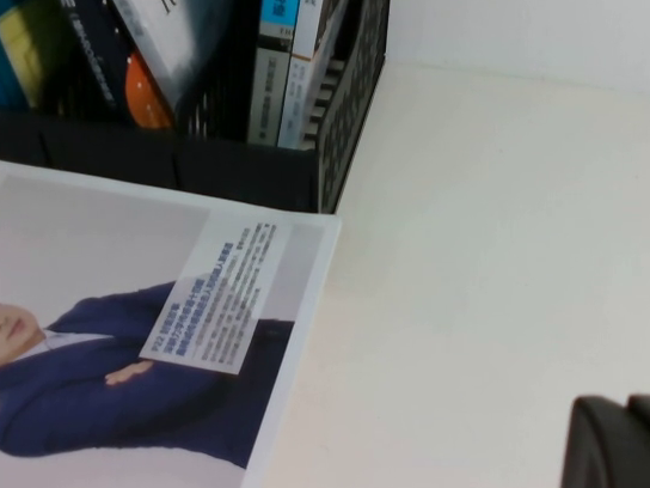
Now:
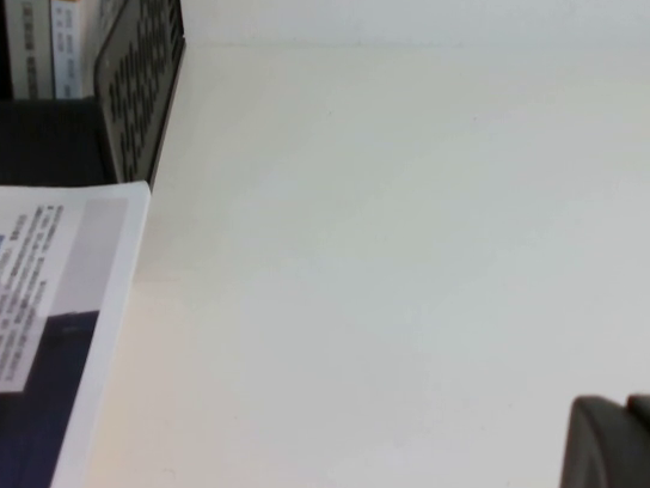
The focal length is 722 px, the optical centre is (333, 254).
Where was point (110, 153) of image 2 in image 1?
[317, 191]
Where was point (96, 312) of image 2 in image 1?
[292, 322]
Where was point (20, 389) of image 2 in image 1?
[236, 373]
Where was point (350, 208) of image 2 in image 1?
[502, 250]
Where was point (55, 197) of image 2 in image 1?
[271, 217]
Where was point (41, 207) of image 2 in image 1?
[260, 224]
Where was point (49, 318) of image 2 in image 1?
[259, 321]
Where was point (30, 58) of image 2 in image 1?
[267, 97]
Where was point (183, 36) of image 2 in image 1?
[384, 54]
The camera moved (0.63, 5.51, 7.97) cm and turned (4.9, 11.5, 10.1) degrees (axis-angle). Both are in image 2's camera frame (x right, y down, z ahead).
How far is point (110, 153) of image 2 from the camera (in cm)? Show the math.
Match in image 1: (317, 191)
Lens distortion: small
Without the rotation = (317, 191) rotated by (-4.9, -11.5, -10.1) degrees = (165, 269)
Shift in y = 269 - 153 = 116 px
Pixels from centre = 269 - 254 = 15 px
Depth = (focal length × move down - pixels from centre × move ahead) / shift = (722 × 5.51 - 15 × 7.97) / 116 = (3978.22 - 119.55) / 116 = 3858.67 / 116 = 33.3 cm
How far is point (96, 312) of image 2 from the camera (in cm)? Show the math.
Match in image 1: (292, 322)
Lens distortion: small
Without the rotation = (292, 322) rotated by (-4.9, -11.5, -10.1) degrees = (161, 408)
Shift in y = 408 - 312 = 96 px
Pixels from centre = 408 - 254 = 154 px
Depth = (focal length × move down - pixels from centre × move ahead) / shift = (722 × 5.51 - 154 × 7.97) / 96 = (3978.22 - 1227.38) / 96 = 2750.84 / 96 = 28.7 cm
